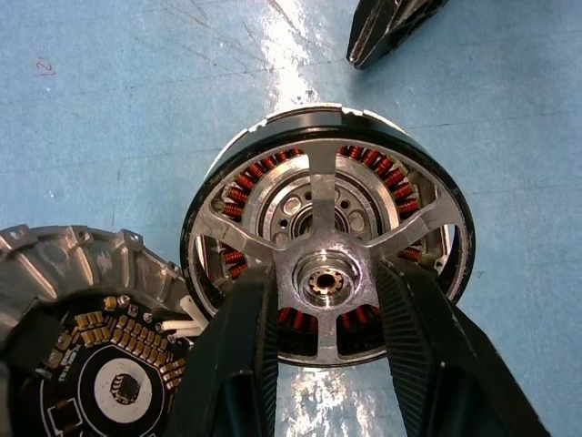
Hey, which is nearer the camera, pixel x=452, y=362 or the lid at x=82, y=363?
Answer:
Should be pixel x=452, y=362.
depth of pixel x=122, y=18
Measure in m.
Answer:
Estimated at 0.170m.
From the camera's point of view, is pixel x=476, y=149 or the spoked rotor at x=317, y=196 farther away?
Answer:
Pixel x=476, y=149 lies farther out.
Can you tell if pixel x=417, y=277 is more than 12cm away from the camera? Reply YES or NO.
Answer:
NO
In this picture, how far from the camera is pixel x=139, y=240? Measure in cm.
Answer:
11.2cm or so.
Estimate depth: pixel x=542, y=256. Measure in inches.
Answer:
That's 6.4in.
